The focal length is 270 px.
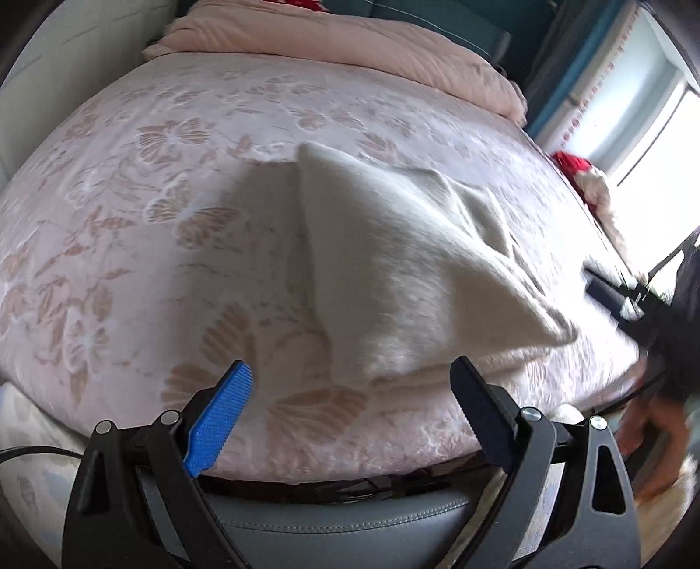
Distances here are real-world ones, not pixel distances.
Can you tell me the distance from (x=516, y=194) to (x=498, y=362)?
0.479 meters

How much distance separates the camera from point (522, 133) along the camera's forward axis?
41.73 inches

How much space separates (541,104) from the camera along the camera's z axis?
1.207m

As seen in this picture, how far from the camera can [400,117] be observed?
526mm

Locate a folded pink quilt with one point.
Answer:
[350,44]

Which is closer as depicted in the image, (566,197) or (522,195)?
(522,195)

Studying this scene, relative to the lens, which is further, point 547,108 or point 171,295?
point 547,108

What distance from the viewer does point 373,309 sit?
177mm

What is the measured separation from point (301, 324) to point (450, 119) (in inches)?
30.89

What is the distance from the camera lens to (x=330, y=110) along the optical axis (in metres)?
0.444

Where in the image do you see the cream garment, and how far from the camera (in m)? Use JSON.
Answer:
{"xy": [393, 262], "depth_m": 0.188}

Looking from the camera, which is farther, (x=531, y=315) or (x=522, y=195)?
(x=522, y=195)

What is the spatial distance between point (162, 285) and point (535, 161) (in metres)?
1.233

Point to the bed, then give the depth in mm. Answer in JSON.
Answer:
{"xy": [131, 228], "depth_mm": 202}

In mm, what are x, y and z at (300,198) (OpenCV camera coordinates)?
(-54, -98, 288)

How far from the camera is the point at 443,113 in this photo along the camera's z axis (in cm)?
69.0

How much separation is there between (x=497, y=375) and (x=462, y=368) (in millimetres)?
190

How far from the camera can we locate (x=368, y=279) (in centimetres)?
18.6

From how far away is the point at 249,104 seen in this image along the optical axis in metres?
0.387

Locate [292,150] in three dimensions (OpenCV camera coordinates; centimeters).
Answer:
(-7.8, -18.8, 33.6)
